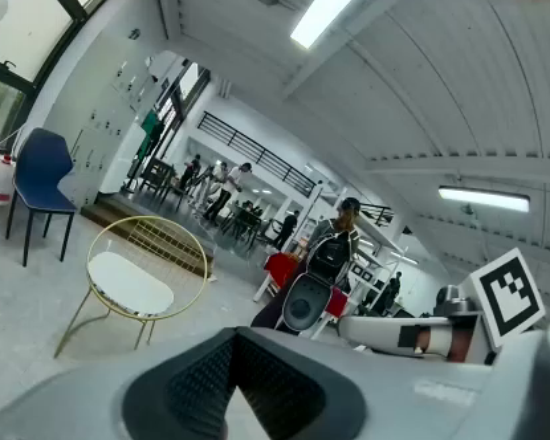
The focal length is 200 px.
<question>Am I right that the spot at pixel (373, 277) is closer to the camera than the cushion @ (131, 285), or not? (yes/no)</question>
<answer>no</answer>
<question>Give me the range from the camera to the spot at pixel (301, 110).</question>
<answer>301.3 centimeters</answer>
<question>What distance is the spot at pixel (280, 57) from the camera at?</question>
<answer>223.3 centimeters</answer>
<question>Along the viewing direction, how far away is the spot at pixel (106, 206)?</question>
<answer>200.6 centimeters</answer>
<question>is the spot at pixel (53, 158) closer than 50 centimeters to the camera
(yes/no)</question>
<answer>no</answer>
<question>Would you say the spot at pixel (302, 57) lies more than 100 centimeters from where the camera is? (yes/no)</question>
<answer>yes</answer>
